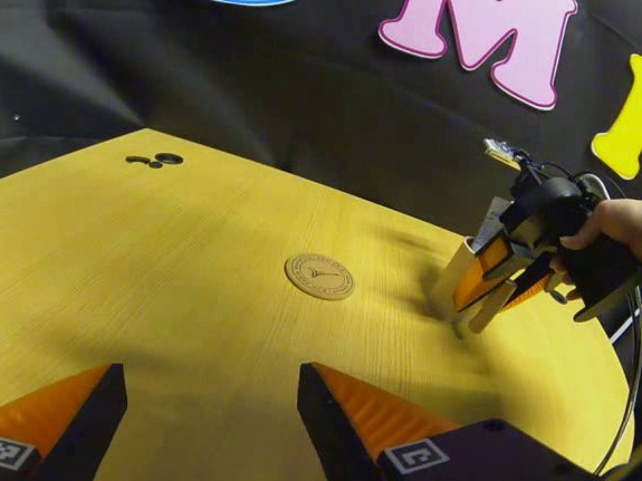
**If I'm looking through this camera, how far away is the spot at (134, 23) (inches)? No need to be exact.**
19 in

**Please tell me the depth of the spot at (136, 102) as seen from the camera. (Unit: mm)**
604 mm

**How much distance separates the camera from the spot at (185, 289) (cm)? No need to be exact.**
32 cm

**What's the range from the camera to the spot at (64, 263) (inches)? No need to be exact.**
11 in

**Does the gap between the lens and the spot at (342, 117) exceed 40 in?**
No

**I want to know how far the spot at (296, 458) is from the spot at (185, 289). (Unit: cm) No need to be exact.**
20 cm

